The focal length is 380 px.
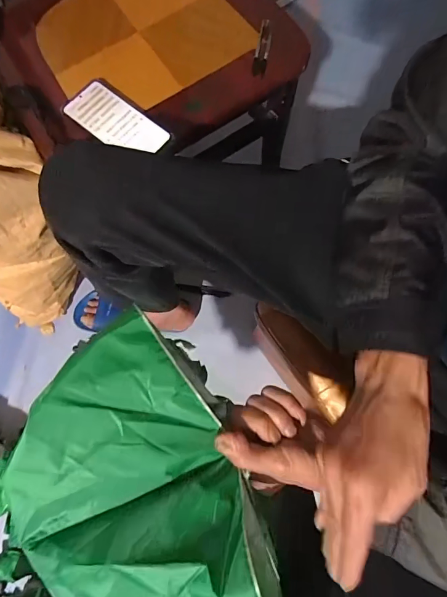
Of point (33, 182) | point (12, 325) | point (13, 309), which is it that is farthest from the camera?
point (12, 325)

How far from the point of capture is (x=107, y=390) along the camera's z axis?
340 millimetres

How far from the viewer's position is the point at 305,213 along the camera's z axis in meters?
0.408

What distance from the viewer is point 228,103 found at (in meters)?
0.573

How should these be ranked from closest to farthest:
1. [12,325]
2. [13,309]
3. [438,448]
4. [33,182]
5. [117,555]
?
1. [117,555]
2. [438,448]
3. [33,182]
4. [13,309]
5. [12,325]

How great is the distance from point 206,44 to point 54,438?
1.937 ft

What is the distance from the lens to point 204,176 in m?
0.407

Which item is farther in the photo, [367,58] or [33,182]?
[367,58]

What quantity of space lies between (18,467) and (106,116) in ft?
1.512

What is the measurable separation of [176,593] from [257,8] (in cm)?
74.8

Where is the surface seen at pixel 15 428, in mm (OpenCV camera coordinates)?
(-459, 286, 834)

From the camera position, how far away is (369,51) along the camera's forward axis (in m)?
1.109

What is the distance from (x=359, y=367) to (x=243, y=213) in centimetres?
19.6

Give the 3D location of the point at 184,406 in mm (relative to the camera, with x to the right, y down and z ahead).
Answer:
(-37, 101, 356)

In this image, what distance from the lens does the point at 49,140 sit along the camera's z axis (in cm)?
53.6

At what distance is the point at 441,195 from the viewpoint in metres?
0.330

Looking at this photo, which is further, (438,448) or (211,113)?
(211,113)

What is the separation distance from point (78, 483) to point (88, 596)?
0.287ft

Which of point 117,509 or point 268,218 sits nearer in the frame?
point 117,509

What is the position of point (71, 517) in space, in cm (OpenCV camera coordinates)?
(-13.4, 19.3, 33.4)

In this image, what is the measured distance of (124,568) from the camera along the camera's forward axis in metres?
0.304

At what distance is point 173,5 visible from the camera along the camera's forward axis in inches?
25.86

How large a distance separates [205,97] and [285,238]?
29.5 cm
